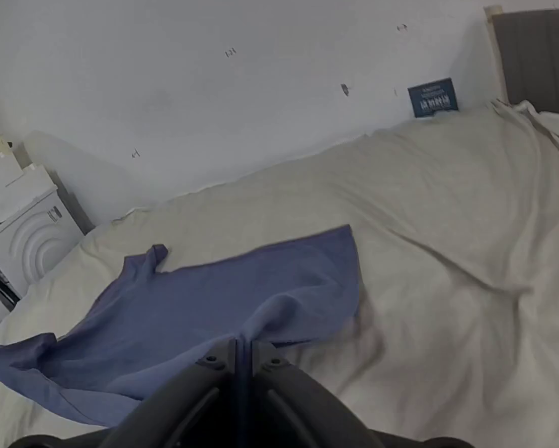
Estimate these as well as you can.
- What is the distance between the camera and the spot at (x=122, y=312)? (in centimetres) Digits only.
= 53.3
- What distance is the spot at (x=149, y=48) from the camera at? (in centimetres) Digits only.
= 93.3
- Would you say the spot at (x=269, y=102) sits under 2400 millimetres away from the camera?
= yep
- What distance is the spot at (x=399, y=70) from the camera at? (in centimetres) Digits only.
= 85.7
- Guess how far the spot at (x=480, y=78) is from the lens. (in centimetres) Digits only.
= 79.4
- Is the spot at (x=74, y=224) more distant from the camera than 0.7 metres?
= yep
